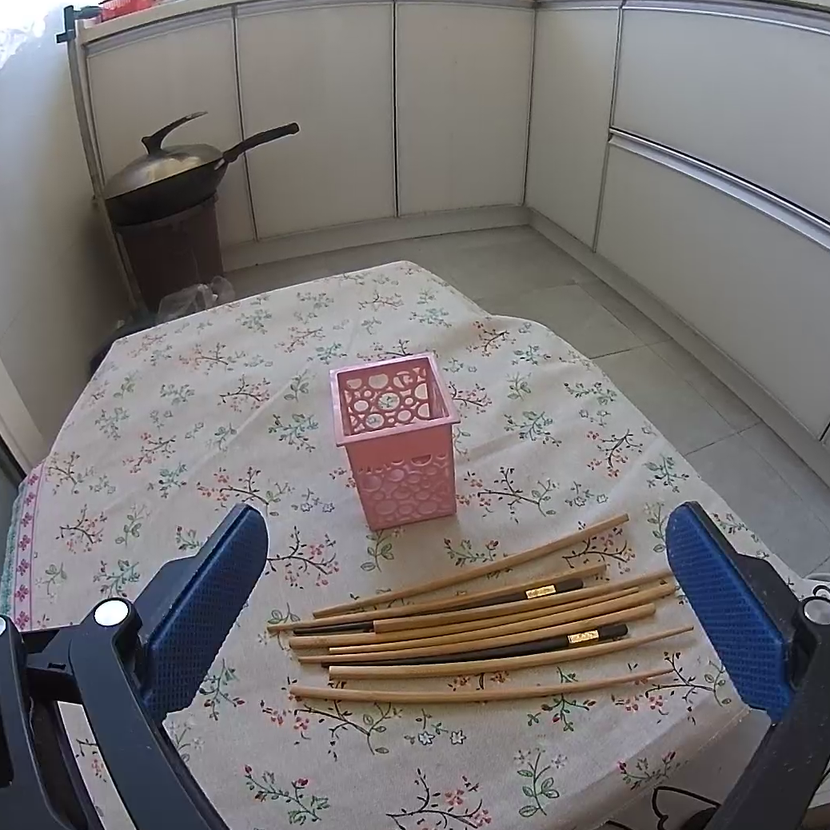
Relative to the floral cloth at pixel 200,415, the wooden chopstick at pixel 618,520 is, in the camera's directions, 38.1cm to the right, 7.0cm down and 8.4cm back.
the location of the pink perforated basket at pixel 391,472 relative to the floral cloth at pixel 200,415, in camera left/right, up/down, forward/back: 21.6cm to the right, 2.4cm down and 11.7cm back
